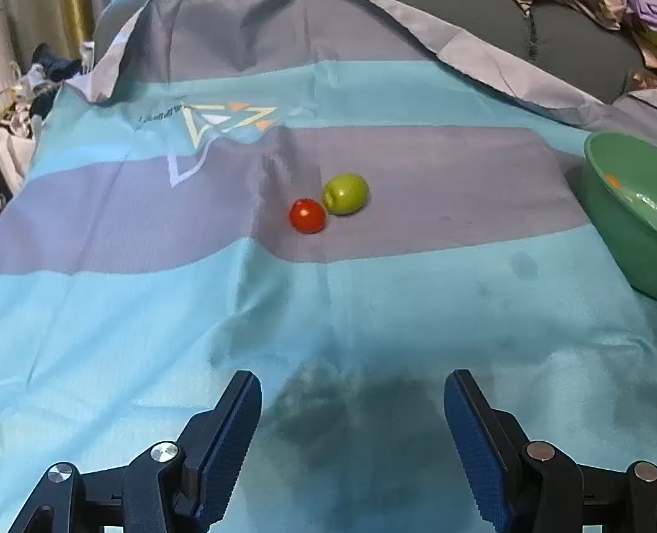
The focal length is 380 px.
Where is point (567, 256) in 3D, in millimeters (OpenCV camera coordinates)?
(188, -9, 260)

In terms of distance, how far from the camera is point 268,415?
0.574 feet

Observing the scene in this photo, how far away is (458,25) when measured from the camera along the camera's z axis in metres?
0.503

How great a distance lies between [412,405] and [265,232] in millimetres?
155

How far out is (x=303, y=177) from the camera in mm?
336

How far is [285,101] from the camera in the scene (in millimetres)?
470

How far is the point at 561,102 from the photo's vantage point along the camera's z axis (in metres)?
0.469

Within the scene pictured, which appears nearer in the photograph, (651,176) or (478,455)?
(478,455)

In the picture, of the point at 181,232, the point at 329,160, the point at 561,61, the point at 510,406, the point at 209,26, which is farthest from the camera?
the point at 561,61

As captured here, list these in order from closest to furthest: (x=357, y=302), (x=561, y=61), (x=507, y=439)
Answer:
(x=507, y=439) < (x=357, y=302) < (x=561, y=61)

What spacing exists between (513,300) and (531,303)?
0.048 feet

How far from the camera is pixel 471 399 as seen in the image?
0.095 metres

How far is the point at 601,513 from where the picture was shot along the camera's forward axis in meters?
0.053

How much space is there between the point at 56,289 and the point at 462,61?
591mm

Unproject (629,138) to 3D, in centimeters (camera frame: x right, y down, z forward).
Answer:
(32.6, -14.6, 30.6)

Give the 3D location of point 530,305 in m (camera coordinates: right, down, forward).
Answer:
(0.144, 0.027, 0.246)

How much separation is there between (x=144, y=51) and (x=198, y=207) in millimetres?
384

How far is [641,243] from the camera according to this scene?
223 millimetres

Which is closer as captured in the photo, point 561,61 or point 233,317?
point 233,317

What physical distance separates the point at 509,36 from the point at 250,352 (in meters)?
0.649

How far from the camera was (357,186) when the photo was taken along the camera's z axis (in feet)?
1.005

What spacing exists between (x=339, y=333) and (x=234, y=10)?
49.6 centimetres

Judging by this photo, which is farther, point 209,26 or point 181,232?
point 209,26
